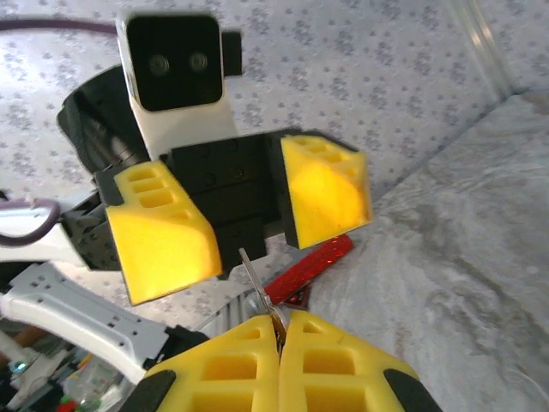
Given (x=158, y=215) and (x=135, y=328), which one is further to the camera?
(x=135, y=328)

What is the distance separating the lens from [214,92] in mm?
170

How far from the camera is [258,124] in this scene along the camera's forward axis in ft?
2.231

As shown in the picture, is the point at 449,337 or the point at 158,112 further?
the point at 449,337

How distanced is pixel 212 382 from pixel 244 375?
0.046ft

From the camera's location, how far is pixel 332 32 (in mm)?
657

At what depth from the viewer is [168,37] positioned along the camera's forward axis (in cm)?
14.8

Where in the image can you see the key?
(255, 279)

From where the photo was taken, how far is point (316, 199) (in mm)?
149

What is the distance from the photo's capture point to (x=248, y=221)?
185mm

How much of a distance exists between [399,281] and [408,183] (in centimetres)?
27.2

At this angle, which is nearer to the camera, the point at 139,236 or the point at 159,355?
the point at 139,236

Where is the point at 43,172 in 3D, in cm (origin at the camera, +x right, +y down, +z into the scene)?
(-44.1, -6.5, 63.0)

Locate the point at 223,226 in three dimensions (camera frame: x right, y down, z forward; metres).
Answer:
(-0.028, 0.011, 0.179)

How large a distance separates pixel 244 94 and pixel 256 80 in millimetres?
36

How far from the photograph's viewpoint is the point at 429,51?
2.274 feet

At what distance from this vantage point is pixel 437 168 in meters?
0.644

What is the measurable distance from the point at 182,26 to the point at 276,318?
5.20 inches
